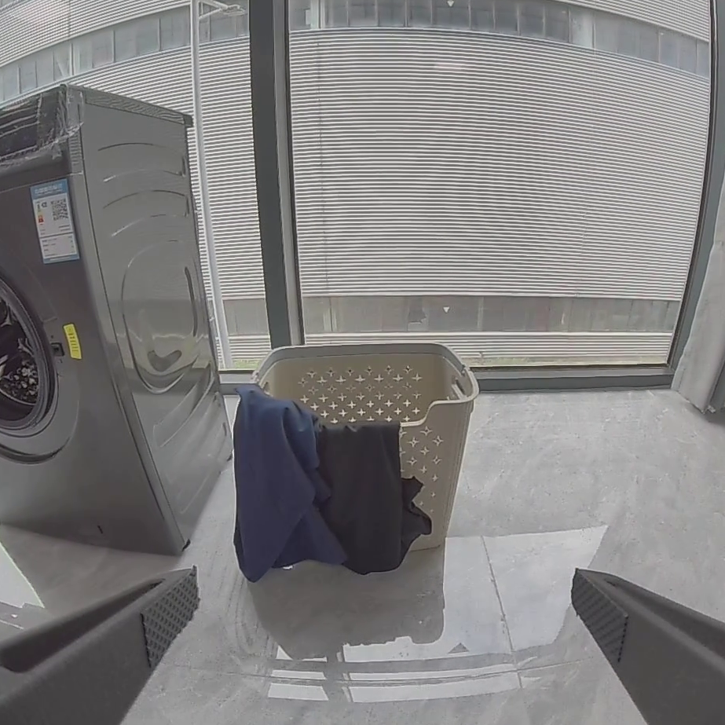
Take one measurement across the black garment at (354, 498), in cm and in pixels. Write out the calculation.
True span ≈ 16.5 cm
Edges: (319, 508), (418, 482)
Span in the image = √((418 − 319)² + (508 − 482)²) = 102 px
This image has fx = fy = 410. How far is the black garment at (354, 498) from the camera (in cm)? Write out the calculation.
Depth = focal length × true span / span in the image = 410 × 16.5 / 102 = 66.3 cm
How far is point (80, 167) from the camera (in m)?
0.44
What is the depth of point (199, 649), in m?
0.56
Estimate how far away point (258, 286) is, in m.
1.27
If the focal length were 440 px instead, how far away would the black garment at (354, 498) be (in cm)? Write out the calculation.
Depth = focal length × true span / span in the image = 440 × 16.5 / 102 = 71.2 cm
